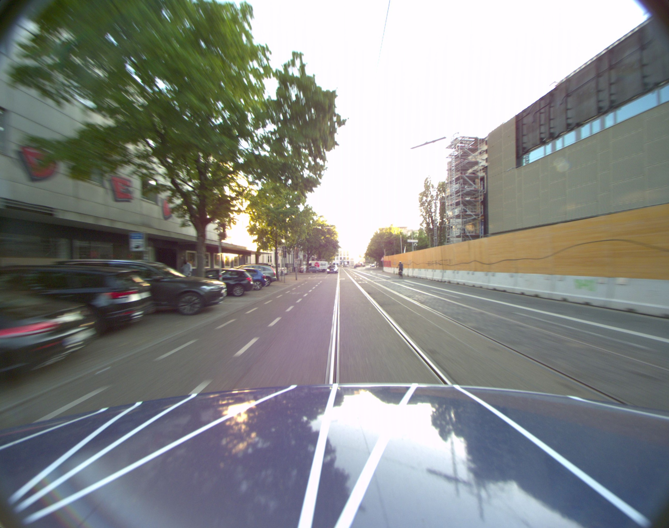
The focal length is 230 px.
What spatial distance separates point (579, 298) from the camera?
8.42m

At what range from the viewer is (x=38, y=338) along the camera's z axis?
3262mm

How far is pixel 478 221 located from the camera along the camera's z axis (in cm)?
3570

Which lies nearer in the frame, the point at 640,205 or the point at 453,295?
the point at 453,295

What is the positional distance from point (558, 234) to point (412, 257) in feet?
60.0

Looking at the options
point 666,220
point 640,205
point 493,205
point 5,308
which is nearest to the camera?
point 5,308

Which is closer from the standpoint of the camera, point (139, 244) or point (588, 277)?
point (588, 277)

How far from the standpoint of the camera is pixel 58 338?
11.4 ft

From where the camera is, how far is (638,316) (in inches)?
264

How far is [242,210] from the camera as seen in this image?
1497cm

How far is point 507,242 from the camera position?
1198 centimetres

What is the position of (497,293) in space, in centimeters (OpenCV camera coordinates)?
(874, 146, 1272)

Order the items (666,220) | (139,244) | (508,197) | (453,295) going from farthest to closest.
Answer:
(508,197)
(453,295)
(139,244)
(666,220)

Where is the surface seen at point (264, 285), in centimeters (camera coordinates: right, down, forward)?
(-471, 125, 1546)

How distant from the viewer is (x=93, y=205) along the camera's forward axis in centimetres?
1026

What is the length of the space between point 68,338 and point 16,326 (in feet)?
1.89

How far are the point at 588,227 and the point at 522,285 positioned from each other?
12.4 feet

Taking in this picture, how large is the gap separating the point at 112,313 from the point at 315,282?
17.6 m

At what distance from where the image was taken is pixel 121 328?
5256 mm

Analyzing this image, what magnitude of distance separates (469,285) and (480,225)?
25301mm

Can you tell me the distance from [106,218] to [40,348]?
34.7ft

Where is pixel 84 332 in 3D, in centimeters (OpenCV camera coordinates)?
(-434, 114, 406)

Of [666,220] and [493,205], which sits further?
[493,205]
